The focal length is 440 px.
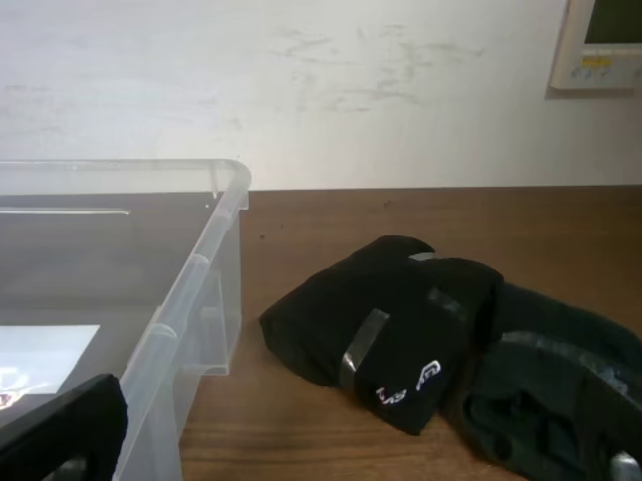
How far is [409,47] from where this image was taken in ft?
1.760

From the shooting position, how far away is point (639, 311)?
0.386 metres

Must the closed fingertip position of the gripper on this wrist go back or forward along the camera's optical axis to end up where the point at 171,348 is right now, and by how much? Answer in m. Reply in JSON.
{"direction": "forward", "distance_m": 0.080}

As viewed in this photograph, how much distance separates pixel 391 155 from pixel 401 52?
135mm

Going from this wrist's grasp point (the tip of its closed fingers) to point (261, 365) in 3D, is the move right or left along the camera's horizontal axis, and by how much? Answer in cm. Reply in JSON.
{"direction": "left", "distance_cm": 4.7}

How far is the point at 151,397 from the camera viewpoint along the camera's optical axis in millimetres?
154

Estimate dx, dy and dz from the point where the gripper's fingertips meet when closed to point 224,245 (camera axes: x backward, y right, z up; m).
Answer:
(-0.164, -0.059, 0.032)

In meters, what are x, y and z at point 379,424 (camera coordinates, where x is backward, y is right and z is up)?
(-0.286, 0.039, -0.122)

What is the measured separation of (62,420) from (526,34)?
0.618m

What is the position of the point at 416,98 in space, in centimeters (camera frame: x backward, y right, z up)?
(-56.8, 12.6, 18.8)

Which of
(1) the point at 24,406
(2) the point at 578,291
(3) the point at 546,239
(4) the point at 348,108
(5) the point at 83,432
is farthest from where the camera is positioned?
(4) the point at 348,108

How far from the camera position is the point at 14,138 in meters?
0.578

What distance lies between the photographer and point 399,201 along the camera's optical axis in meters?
0.597

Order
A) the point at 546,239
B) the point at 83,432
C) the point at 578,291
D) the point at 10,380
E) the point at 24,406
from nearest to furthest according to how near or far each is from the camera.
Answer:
the point at 83,432, the point at 24,406, the point at 10,380, the point at 578,291, the point at 546,239

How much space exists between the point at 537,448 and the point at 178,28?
0.548 m

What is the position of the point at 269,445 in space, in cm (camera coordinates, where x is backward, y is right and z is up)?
(-27.4, -3.2, -12.9)

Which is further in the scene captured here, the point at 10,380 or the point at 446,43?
the point at 446,43

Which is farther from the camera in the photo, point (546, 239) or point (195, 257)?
point (546, 239)

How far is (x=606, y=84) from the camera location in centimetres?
55.2

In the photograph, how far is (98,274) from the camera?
370 millimetres

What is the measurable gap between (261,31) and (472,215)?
1.143 feet

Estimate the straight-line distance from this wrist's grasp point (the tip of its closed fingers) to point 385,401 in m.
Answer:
0.190

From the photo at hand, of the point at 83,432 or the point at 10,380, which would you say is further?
the point at 10,380

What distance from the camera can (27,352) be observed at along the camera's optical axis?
0.339 meters

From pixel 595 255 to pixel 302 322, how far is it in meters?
0.358

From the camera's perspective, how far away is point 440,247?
487 millimetres

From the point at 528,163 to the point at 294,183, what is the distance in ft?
1.114
